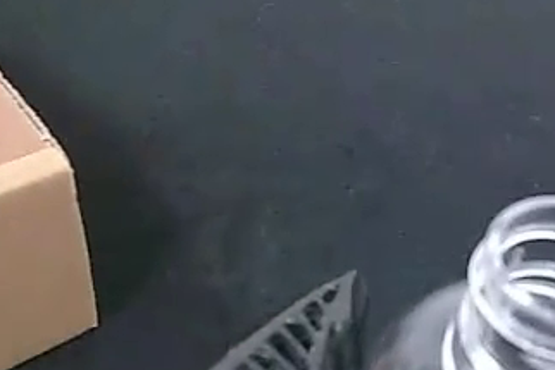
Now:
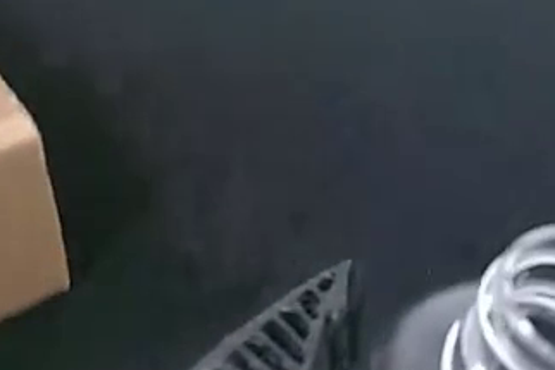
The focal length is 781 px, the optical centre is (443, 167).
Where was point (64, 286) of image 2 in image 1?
[93, 325]
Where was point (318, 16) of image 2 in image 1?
[343, 52]
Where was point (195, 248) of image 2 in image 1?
[224, 284]
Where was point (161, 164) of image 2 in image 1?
[189, 200]
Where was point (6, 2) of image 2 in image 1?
[36, 43]
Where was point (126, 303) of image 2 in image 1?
[154, 341]
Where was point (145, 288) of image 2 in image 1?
[174, 325]
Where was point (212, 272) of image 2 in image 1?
[241, 309]
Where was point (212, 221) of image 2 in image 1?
[241, 256]
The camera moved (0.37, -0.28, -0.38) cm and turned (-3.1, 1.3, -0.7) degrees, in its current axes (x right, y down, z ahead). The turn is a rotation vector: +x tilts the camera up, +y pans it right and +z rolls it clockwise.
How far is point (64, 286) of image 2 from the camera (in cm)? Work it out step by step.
Match in image 1: (93, 325)
Lens distortion: small
Without the rotation = (93, 325) rotated by (3.1, -1.3, 0.7) degrees = (73, 278)
Parallax in x = 73 - 64 = 9 px, too small to triangulate
Depth ~ 19.4 cm
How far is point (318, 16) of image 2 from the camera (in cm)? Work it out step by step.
Match in image 1: (343, 52)
Lens distortion: small
Without the rotation = (343, 52) rotated by (3.1, -1.3, 0.7) degrees = (326, 7)
Parallax in y = 7 - 16 = -9 px, too small to triangulate
Depth ~ 29.2 cm
